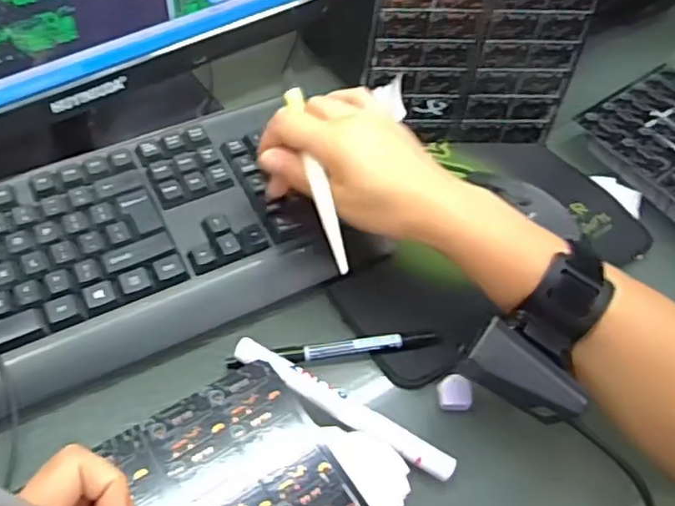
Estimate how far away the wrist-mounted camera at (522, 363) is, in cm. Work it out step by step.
Opposite edges: (476, 342), (578, 417)
Actual size across the view ≈ 7.3 cm
Size in the image = sqrt((578 - 476)^2 + (417 - 342)^2) = 127 px
Focal length ≈ 630 px
Distance = focal length * actual size / size in the image = 630 * 7.3 / 127 = 36.2 cm
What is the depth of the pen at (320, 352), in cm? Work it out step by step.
Opposite edges: (226, 367), (439, 338)
Actual size across the view ≈ 14.0 cm
Size in the image = sqrt((439 - 226)^2 + (367 - 338)^2) = 215 px
Distance = focal length * actual size / size in the image = 630 * 14.0 / 215 = 41.0 cm
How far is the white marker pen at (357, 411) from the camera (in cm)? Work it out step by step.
Opposite edges: (236, 346), (453, 474)
Actual size across the view ≈ 15.3 cm
Size in the image = sqrt((453 - 236)^2 + (474 - 346)^2) = 252 px
Distance = focal length * actual size / size in the image = 630 * 15.3 / 252 = 38.2 cm
